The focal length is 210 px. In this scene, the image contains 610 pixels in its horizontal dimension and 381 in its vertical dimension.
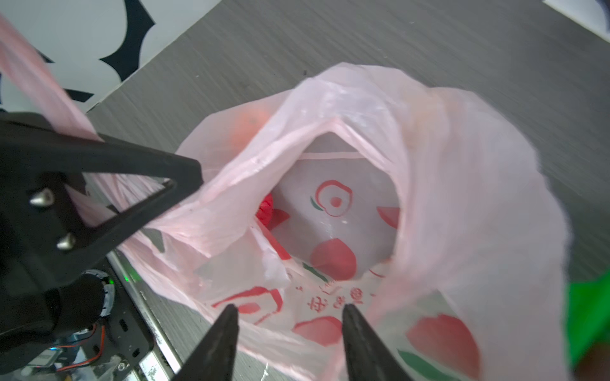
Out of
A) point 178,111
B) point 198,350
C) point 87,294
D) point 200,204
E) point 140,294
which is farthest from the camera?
point 178,111

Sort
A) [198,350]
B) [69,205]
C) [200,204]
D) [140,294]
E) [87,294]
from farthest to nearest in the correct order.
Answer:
[140,294] > [87,294] > [200,204] > [69,205] > [198,350]

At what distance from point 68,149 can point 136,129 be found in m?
0.308

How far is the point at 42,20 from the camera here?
0.304m

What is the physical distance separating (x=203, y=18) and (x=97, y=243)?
415mm

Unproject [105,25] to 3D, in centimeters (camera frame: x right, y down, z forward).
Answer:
(-30.7, -25.9, 35.3)

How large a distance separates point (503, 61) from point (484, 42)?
0.039m

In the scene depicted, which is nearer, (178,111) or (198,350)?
(198,350)

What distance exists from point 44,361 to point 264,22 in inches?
20.66

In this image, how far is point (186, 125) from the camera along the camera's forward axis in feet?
1.094

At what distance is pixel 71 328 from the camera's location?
224mm

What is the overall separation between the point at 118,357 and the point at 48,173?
11.35 inches

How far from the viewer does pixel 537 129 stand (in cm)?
28.7

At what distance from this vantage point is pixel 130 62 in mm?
410

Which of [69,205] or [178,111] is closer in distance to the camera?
[69,205]

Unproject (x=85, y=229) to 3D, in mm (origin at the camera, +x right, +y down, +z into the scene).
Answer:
(-104, 18, 108)

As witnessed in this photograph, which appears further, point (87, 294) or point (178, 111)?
point (178, 111)

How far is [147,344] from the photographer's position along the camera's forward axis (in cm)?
26.4

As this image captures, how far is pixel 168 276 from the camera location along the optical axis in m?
0.139

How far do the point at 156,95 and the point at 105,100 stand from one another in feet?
0.290

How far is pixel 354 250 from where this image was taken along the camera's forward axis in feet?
0.885

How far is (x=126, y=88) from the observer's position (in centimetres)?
35.8

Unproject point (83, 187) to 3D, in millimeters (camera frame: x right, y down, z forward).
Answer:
(-109, -3, 111)
